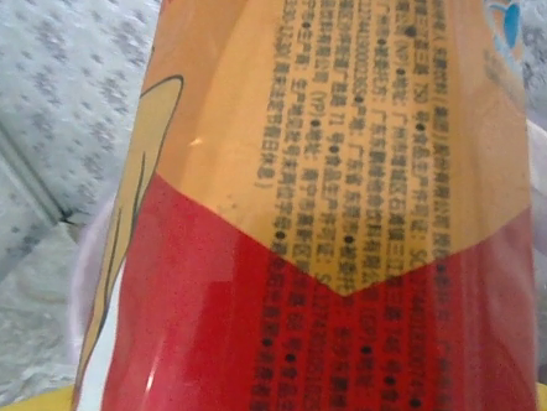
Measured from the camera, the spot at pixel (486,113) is 6cm away.
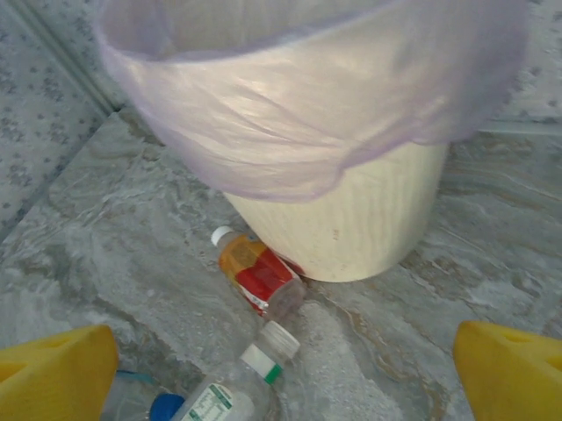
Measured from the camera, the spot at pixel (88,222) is 57cm away.
